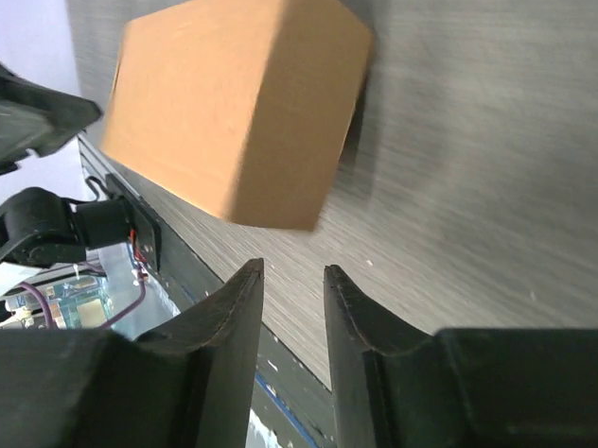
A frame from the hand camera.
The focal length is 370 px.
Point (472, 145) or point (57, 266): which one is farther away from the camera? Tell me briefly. Farther: point (57, 266)
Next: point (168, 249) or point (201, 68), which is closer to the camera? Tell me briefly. It's point (201, 68).
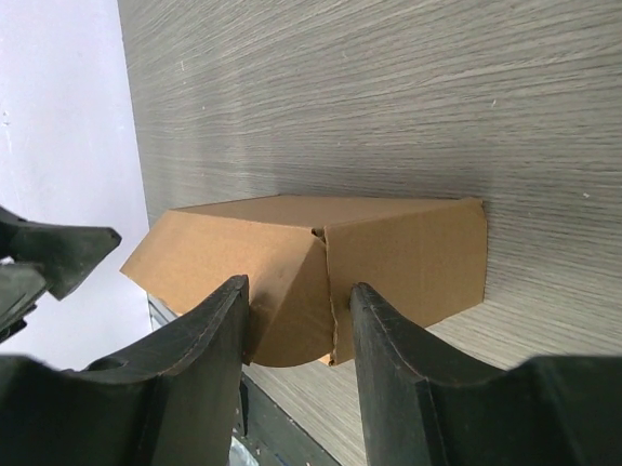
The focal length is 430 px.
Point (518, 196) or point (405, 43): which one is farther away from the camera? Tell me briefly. Farther: point (405, 43)
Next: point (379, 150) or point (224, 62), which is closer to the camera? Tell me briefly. It's point (379, 150).
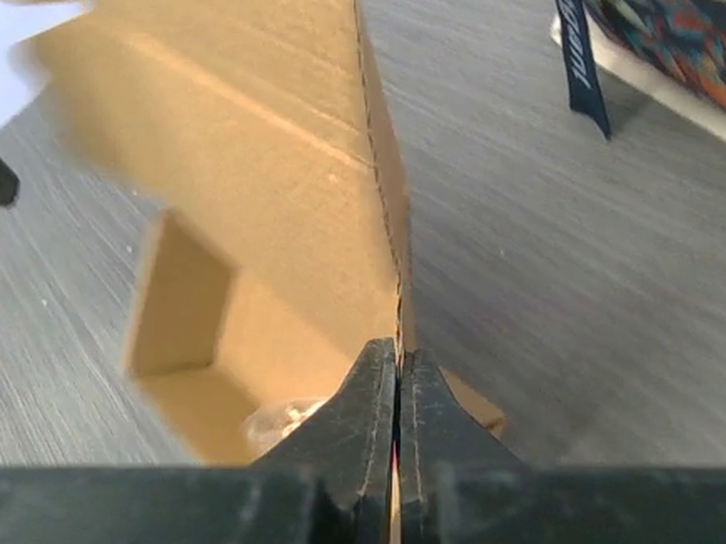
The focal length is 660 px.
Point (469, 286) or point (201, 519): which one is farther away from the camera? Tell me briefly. Farther: point (469, 286)
